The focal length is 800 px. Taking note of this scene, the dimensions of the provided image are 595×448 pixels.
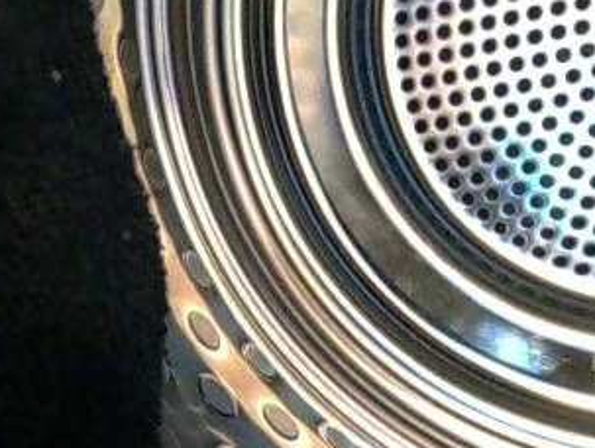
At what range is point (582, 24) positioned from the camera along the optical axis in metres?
0.466

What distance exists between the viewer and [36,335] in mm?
68

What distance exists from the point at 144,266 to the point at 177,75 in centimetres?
37.5

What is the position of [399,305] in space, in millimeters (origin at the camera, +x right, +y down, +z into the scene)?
(59, 48, 461)

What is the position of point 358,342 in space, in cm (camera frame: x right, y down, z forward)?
(3.4, 6.8, 44.7)

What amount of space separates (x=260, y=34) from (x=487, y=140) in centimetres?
14.8

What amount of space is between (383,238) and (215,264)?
10.3cm

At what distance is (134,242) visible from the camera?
0.087 m

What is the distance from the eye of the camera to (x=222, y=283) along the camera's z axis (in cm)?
44.0

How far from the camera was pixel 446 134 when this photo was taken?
48.2 cm

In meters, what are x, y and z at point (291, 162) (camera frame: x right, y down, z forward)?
(-0.004, -0.036, 0.470)

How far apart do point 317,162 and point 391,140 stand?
0.048 metres

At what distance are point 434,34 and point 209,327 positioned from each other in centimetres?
21.6

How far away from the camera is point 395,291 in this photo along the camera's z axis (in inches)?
18.24

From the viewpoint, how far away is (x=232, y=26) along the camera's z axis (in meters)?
0.461

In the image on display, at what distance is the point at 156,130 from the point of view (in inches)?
17.50

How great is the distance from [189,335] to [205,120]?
12.5 centimetres

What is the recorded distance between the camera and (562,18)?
0.467 meters
